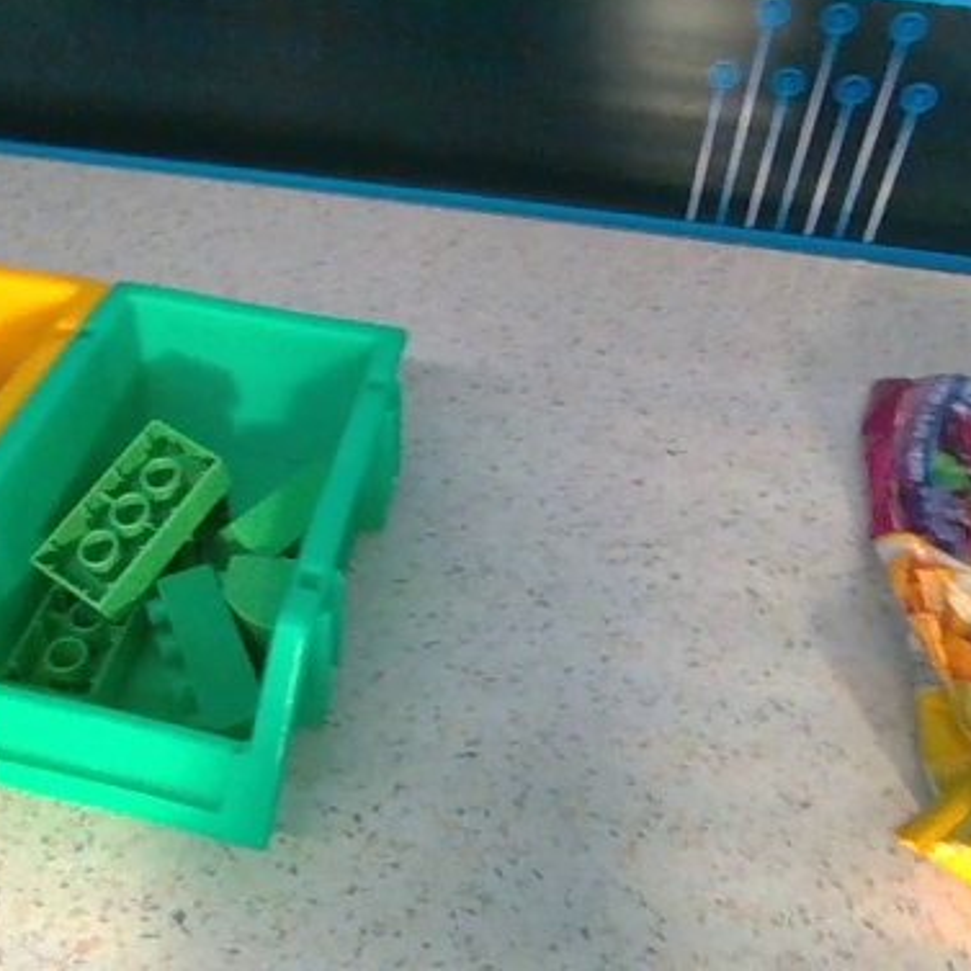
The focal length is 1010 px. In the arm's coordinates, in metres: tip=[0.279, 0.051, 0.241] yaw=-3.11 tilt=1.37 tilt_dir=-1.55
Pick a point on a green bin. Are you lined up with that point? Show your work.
Green bin: at (130, 768)
Going straight down, the gripper lands: below the image
Error right in the image ≈ -0.089 m
Error up in the image ≈ 0.105 m
Image right, in the arm's axes = (cos(yaw), sin(yaw)) = (cos(-3.11), sin(-3.11)) = (-1.000, -0.032)
Image up, in the arm's axes = (-sin(yaw), cos(yaw)) = (0.032, -1.000)
Move = error right * image right + error up * image up = -0.089 * (-1.000, -0.032) + 0.105 * (0.032, -1.000) = (0.092, -0.102) m
New position = tip + move = (0.279, 0.051) + (0.092, -0.102) = (0.371, -0.051) m
Distance to move = sqrt(0.092^2 + (-0.102)^2) = 0.137 m
Lined up (within 0.02 m)? 0.137 >= 0.02, so no
